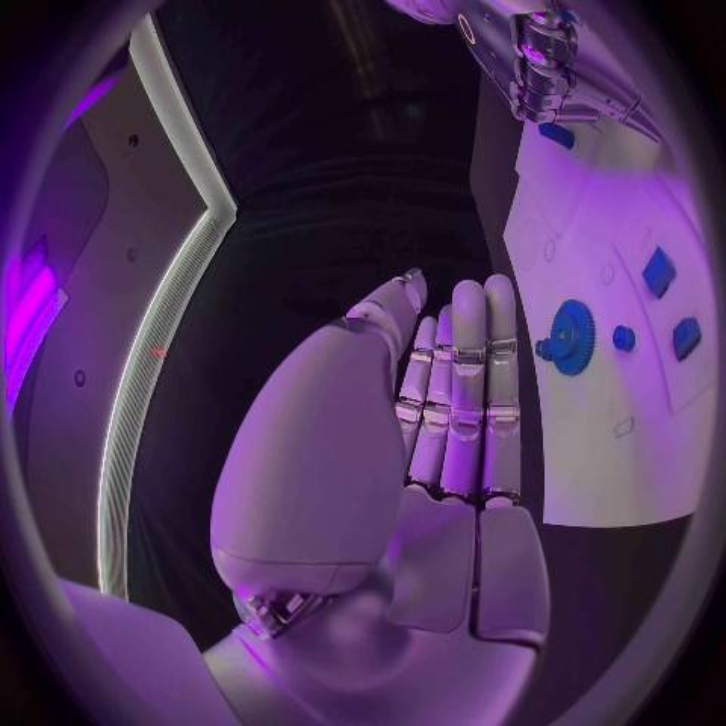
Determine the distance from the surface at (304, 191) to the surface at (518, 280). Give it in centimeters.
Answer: 119.8 cm.
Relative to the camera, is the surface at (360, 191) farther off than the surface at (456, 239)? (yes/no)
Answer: Yes.
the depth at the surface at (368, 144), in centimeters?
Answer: 85.4 cm.
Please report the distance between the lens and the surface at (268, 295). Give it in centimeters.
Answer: 88.6 cm.
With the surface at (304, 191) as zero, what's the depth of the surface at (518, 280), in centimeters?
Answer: -75.7 cm.
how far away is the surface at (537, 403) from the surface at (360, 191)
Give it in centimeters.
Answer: 107.4 cm.
